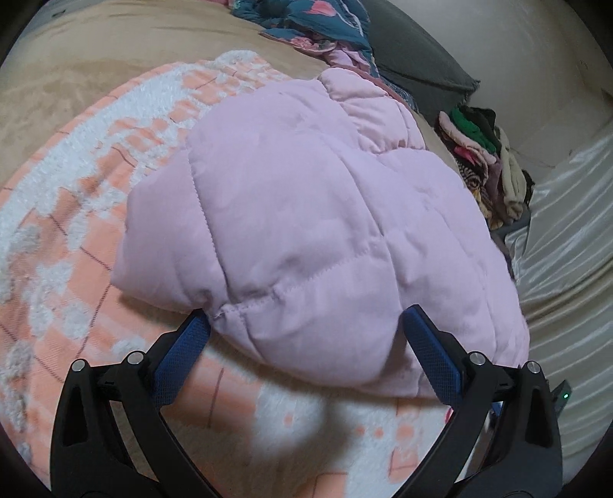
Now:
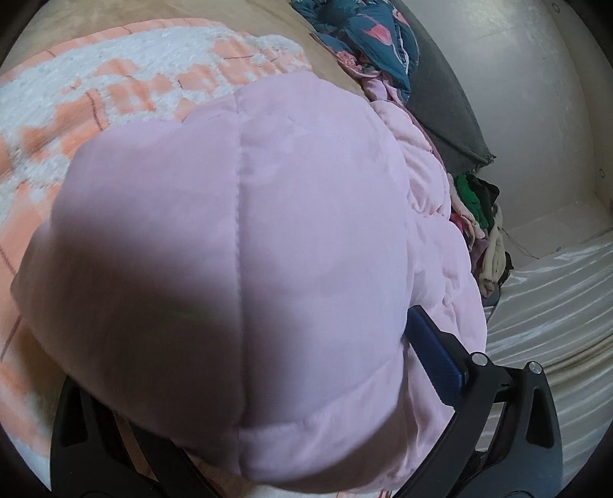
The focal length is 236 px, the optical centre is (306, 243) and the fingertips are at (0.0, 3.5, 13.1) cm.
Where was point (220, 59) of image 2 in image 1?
[193, 91]
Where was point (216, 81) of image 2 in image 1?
[197, 108]
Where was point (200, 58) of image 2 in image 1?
[178, 95]
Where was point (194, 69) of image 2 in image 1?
[177, 106]
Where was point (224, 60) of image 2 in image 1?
[196, 90]
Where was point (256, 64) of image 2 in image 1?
[222, 83]
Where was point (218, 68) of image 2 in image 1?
[195, 98]
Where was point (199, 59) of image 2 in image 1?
[178, 97]
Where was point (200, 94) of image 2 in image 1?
[189, 122]
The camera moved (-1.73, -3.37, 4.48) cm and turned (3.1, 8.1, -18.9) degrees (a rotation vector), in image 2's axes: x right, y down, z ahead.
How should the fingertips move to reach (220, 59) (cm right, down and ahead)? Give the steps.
Match in image 1: (193, 91)
Lens distortion: too large to triangulate
Estimated depth ≈ 16.6 cm
Right of the camera ≈ -8.5 cm
Down from the camera ≈ -17.9 cm
From the fingertips = (right, down, depth) - fingertips = (-8.5, -17.9, 16.6) - (0.0, 3.5, 13.1) = (-8.5, -21.4, 3.5) cm
Would closing now pinch that exact spot? no
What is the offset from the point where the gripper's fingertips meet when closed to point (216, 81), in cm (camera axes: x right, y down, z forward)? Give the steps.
Match in image 1: (197, 108)
Lens distortion: too large to triangulate
Estimated depth ≈ 15.7 cm
Right of the camera ≈ -7.8 cm
Down from the camera ≈ -14.0 cm
From the fingertips = (right, down, depth) - fingertips = (-7.8, -14.0, 15.7) - (0.0, 3.5, 13.1) = (-7.8, -17.5, 2.6) cm
Would closing now pinch that exact spot? no
